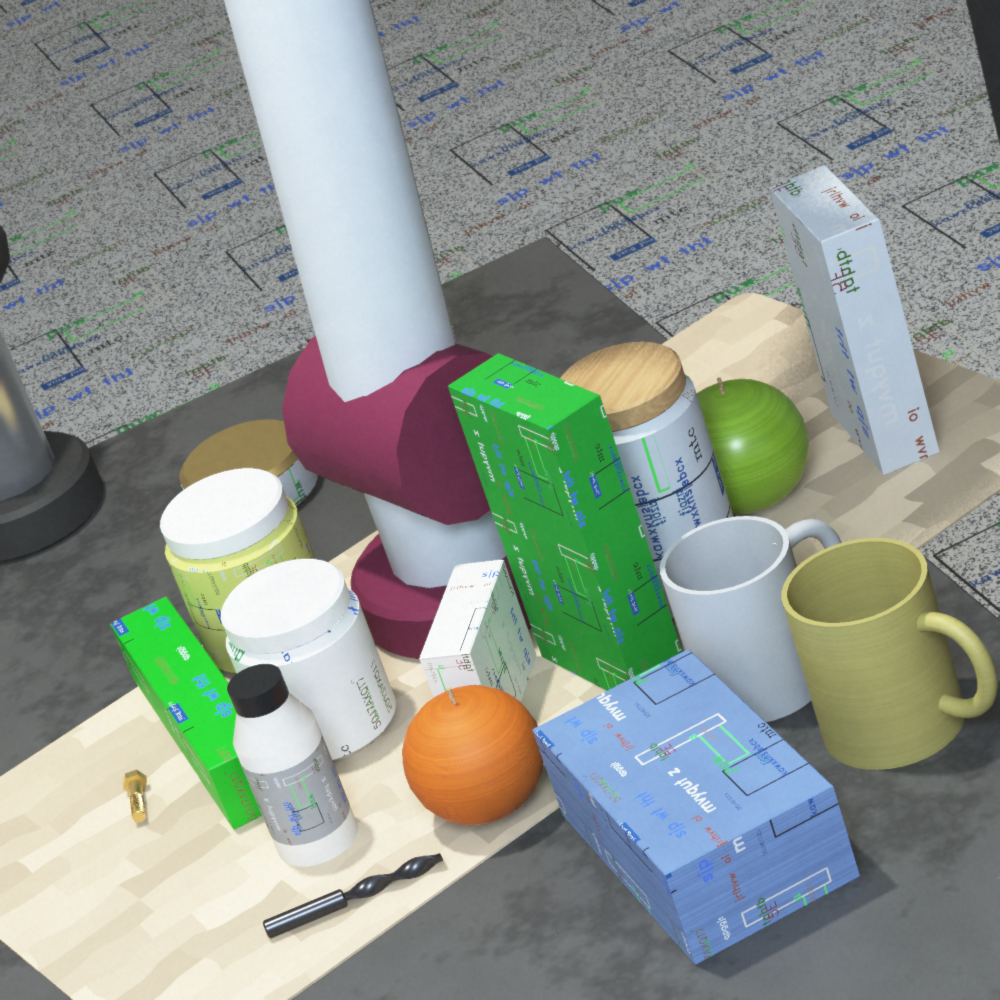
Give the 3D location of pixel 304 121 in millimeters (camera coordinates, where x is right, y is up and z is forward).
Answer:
(-104, 202, 1727)

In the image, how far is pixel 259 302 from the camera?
12.179ft

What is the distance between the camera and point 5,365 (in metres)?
2.086

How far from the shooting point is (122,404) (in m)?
3.598

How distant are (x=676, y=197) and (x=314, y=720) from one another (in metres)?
1.991

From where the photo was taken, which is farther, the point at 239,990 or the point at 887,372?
the point at 887,372

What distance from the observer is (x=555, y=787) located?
66.81 inches

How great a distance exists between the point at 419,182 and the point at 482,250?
0.763ft

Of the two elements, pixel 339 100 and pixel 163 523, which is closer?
pixel 339 100

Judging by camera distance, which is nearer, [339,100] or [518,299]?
[339,100]

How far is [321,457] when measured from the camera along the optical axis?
72.68 inches

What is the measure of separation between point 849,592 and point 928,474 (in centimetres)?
20.9

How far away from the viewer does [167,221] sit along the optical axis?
3.971 meters

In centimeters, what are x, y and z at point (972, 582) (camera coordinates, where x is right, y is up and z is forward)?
(41.5, -7.2, 284.6)

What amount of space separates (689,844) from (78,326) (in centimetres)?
233.6

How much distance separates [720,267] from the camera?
346.4cm

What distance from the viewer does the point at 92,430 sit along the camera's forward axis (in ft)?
11.701
